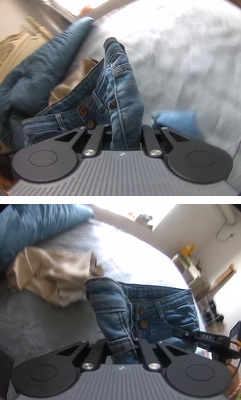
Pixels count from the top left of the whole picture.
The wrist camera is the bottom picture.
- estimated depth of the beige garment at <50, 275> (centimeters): 37
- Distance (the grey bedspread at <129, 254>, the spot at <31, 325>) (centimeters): 86
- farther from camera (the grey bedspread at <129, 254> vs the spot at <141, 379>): grey bedspread at <129, 254>
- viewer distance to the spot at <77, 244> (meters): 0.63
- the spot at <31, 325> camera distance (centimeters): 29
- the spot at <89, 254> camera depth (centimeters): 49
